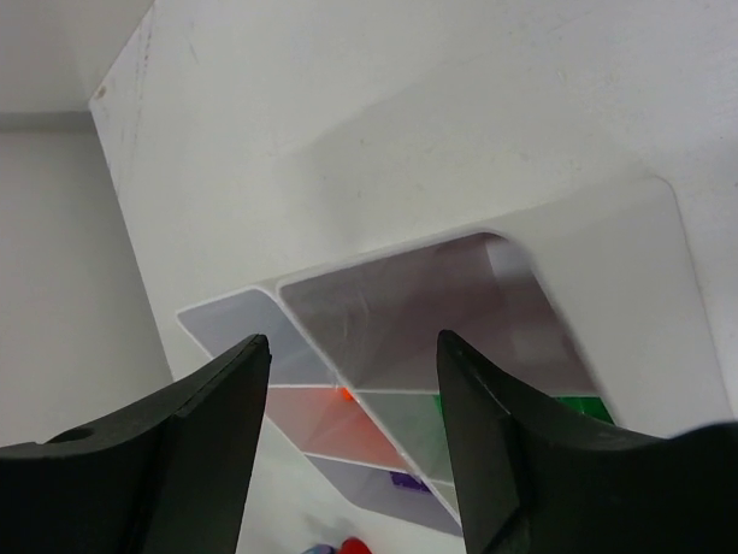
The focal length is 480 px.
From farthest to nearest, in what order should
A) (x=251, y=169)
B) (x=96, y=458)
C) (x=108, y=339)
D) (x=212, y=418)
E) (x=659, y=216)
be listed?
(x=108, y=339), (x=251, y=169), (x=659, y=216), (x=212, y=418), (x=96, y=458)

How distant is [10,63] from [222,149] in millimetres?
253

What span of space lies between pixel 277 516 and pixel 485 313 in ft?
1.369

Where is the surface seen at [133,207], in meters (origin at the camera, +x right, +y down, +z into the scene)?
(-0.299, -0.088, 0.600)

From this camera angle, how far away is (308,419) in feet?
0.898

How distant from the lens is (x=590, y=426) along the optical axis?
74 millimetres

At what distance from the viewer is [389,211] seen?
0.975 feet

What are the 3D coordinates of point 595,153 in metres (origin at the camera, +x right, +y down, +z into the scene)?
(0.098, -0.054, 0.205)

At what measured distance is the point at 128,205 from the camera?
1.994 ft

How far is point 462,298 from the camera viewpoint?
9.09 inches

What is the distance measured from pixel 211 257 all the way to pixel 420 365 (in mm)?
353

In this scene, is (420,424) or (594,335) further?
(420,424)

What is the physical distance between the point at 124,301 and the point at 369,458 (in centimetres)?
61.7

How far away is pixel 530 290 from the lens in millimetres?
240

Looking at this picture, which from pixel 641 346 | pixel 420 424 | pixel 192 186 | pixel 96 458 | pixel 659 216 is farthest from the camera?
pixel 192 186

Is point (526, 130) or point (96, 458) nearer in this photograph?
point (96, 458)

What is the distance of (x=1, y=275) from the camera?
61.7 centimetres

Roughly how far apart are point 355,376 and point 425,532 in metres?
0.235

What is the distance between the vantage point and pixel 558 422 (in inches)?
3.05

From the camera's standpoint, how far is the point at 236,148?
400 mm

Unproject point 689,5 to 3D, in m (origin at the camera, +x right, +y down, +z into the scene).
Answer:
(0.116, -0.098, 0.171)

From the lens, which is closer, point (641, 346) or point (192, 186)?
point (641, 346)

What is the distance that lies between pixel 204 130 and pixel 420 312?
315mm
